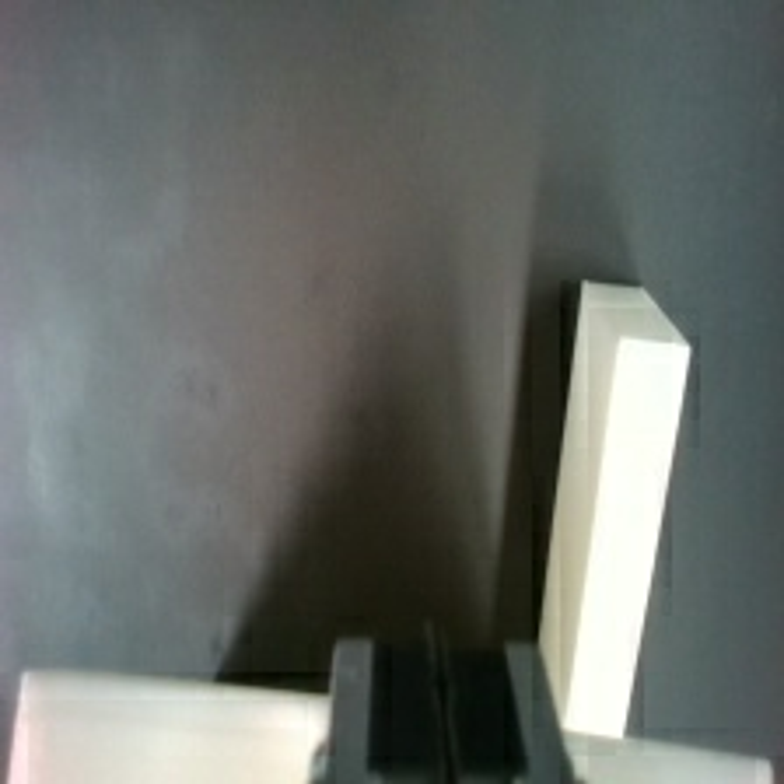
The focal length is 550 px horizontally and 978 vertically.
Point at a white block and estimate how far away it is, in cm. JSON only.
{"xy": [631, 365], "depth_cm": 15.6}
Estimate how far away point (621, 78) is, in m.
0.17
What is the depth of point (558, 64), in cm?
16.6
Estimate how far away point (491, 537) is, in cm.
20.1
